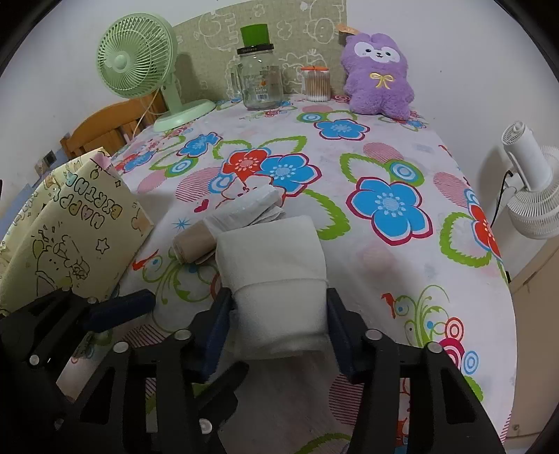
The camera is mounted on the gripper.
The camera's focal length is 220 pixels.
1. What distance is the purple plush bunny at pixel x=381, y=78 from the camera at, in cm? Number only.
26.9
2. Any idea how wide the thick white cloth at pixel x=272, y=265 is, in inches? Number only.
1.9
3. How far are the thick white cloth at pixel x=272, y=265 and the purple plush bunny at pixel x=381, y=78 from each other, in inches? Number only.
15.3
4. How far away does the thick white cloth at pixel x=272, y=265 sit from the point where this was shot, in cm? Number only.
11.4
